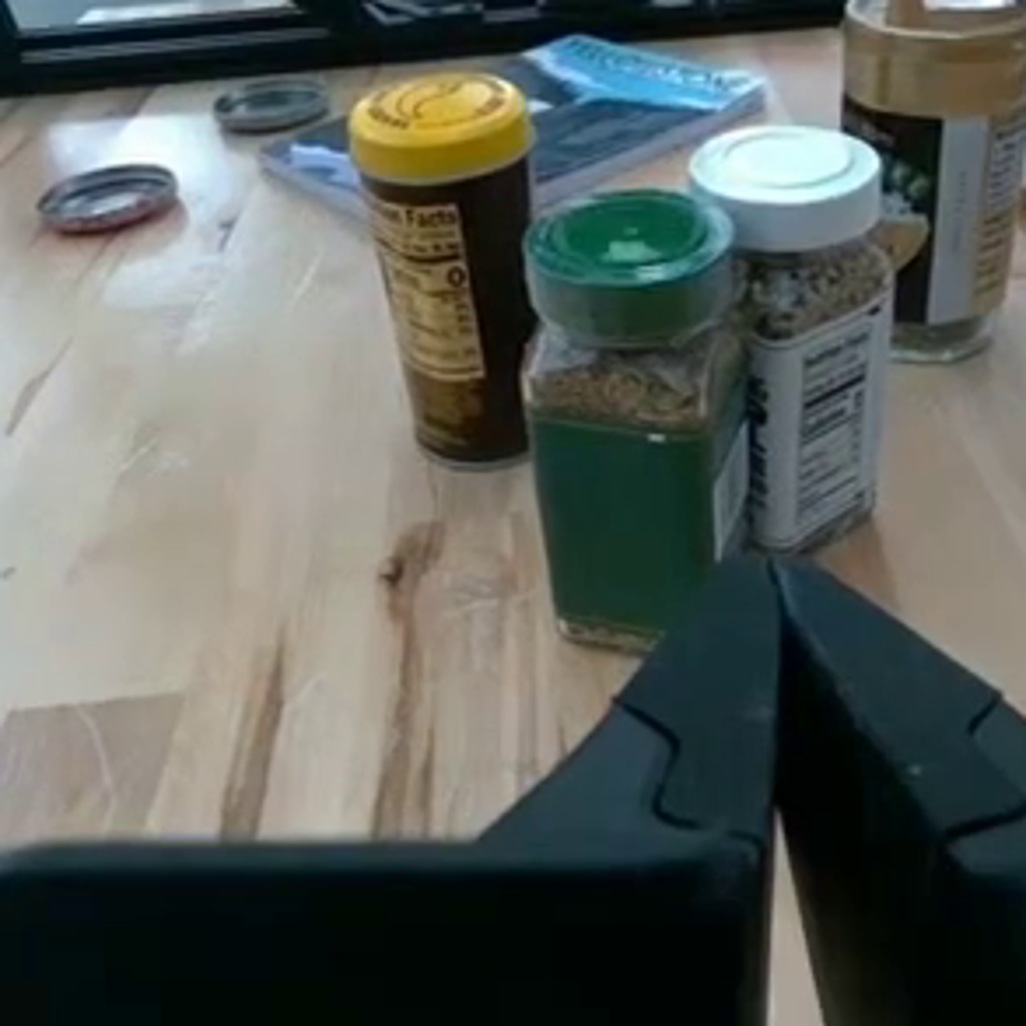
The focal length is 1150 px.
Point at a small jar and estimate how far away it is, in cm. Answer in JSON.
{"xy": [793, 176], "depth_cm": 25.7}
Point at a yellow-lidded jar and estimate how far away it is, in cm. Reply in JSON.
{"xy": [442, 124], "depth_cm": 29.5}
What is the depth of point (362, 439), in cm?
36.5
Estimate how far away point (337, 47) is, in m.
0.664
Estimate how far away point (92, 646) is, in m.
0.297
